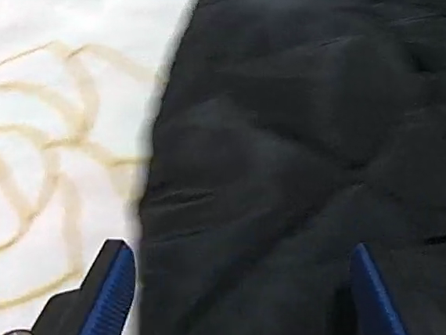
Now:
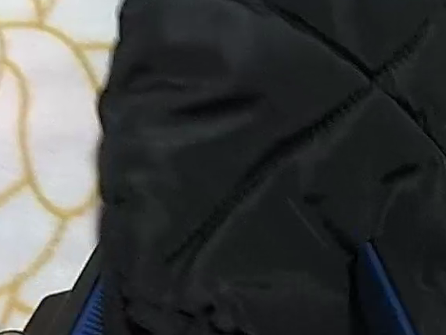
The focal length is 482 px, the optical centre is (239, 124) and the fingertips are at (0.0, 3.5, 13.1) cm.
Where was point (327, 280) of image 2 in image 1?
out of view
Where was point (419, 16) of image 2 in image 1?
[393, 118]
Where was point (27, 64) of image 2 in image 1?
[72, 176]
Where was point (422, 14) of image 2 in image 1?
[397, 116]
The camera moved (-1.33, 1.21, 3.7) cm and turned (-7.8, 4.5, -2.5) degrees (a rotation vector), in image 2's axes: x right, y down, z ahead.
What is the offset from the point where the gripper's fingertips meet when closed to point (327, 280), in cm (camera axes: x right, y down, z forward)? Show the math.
Same point in image 1: out of view, so can't triangulate
Depth: about 10.0 cm
Right of the camera: about 1.9 cm
Down from the camera: about 3.4 cm
Offset = (right, down, depth) - fingertips = (1.9, 3.4, 10.0) - (0.0, 3.5, 13.1) = (1.9, -0.1, -3.1) cm
Would the fingertips close on that exact spot? maybe
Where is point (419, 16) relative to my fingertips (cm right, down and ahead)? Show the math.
Same point in image 1: (393, 118)
Lens distortion: too large to triangulate
Depth: about 13.9 cm
Right of the camera: about 5.5 cm
Down from the camera: about -3.3 cm
Offset = (right, down, depth) - fingertips = (5.5, -3.3, 13.9) - (0.0, 3.5, 13.1) = (5.5, -6.8, 0.8) cm
Would the fingertips close on that exact spot? no
